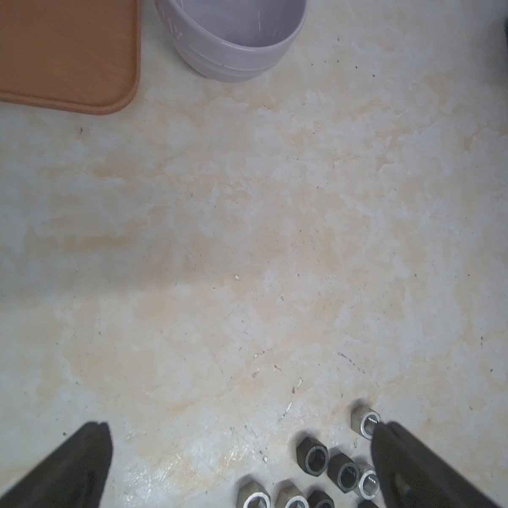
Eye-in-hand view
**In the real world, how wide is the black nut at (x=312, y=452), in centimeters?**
3

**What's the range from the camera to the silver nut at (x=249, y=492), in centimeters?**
22

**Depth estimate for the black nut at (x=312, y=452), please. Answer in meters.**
0.24

